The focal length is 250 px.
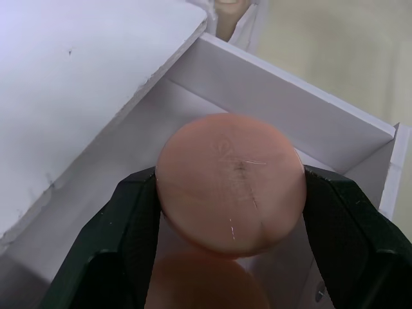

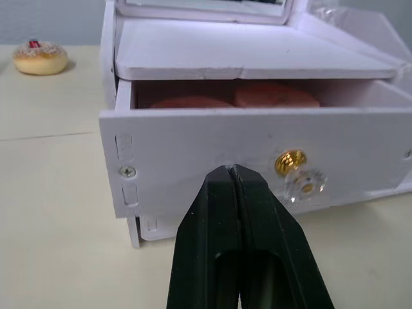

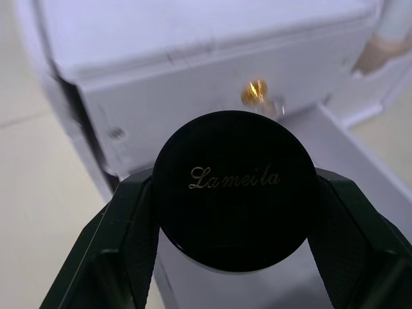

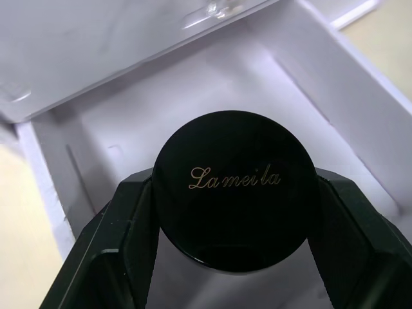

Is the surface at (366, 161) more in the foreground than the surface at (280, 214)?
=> no
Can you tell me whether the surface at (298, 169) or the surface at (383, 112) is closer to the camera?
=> surface at (298, 169)
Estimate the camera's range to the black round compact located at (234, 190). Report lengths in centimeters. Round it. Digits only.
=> 8
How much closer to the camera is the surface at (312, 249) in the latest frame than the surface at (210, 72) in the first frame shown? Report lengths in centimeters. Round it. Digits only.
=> 5
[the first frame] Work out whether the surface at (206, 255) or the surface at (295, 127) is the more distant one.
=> surface at (295, 127)
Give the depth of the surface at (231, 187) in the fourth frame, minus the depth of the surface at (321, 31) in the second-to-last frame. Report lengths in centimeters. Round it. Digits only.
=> -5
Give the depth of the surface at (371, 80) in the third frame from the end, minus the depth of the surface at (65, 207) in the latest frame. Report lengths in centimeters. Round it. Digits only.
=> 6
